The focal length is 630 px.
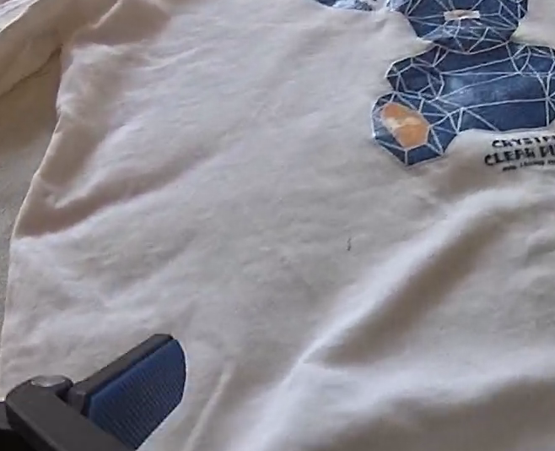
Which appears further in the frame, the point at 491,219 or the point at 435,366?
the point at 491,219

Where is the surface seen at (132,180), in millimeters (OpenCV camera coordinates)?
(-58, -17, 243)

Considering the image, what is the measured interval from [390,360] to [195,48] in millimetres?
186

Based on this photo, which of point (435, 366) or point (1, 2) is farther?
point (1, 2)

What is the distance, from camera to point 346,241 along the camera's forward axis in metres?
0.208

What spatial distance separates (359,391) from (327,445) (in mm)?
18

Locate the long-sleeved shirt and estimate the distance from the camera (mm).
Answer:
[246,165], 237 mm

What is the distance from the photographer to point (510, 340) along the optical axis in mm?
172

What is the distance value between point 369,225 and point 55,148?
5.31 inches

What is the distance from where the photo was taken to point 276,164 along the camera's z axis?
0.234 m

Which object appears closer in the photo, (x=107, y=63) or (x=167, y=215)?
(x=167, y=215)

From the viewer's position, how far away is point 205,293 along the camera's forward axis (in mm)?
206

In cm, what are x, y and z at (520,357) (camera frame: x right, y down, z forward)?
(6.8, 3.9, 16.8)

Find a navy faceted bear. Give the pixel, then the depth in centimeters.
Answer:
(482, 80), 24.6 centimeters

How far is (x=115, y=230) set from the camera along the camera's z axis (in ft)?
0.750

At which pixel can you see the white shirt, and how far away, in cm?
(398, 173), 22.0 cm

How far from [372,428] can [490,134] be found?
120mm

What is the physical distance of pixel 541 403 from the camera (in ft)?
0.518

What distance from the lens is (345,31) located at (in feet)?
0.921

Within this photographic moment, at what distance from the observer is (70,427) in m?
0.084
